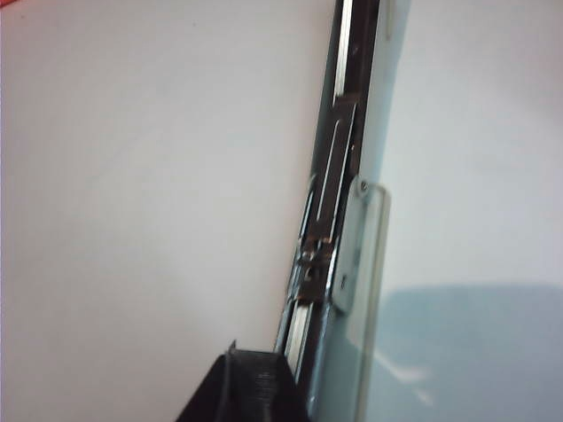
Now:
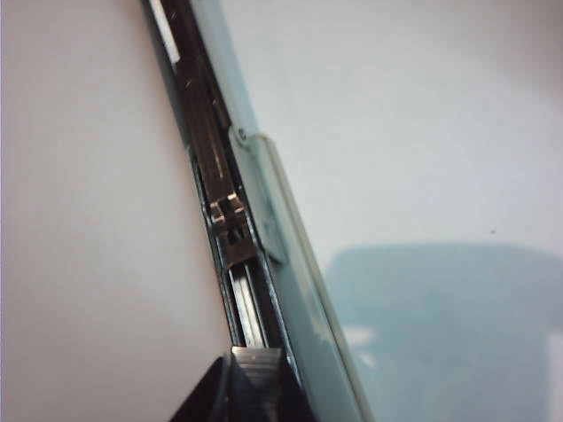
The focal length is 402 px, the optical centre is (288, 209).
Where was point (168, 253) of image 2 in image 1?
[256, 281]
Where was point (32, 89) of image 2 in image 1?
[137, 120]
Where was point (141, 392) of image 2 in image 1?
hidden
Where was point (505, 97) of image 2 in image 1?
out of view
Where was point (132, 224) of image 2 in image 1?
[223, 251]
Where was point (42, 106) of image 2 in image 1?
[146, 137]
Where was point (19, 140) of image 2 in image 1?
[124, 166]
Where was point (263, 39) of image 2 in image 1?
hidden
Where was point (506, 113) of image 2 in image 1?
out of view
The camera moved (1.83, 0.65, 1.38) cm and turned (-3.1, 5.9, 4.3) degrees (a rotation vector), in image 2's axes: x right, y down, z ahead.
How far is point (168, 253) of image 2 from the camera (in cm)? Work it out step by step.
Same point in image 1: (256, 281)
Lens distortion: small
Without the rotation = (256, 281) rotated by (3.1, -5.9, -4.3) degrees = (219, 263)
Parallax in x = 219 - 168 = 51 px
Pixels from centre = 219 - 288 = -69 px
Depth = (focal length * move right - pixels from centre * move ahead) / parallax = (402 * 1.83 - (-69) * 1.38) / 51 = (735.66 - (-95.22)) / 51 = 830.88 / 51 = 16.3 cm
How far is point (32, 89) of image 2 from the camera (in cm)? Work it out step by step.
Same point in image 1: (137, 120)
Lens distortion: small
Without the rotation = (137, 120) rotated by (3.1, -5.9, -4.3) degrees = (78, 106)
Parallax in x = 78 - 32 = 46 px
Pixels from centre = 78 - 288 = -210 px
Depth = (focal length * move right - pixels from centre * move ahead) / parallax = (402 * 1.83 - (-210) * 1.38) / 46 = (735.66 - (-289.8)) / 46 = 1025.46 / 46 = 22.3 cm
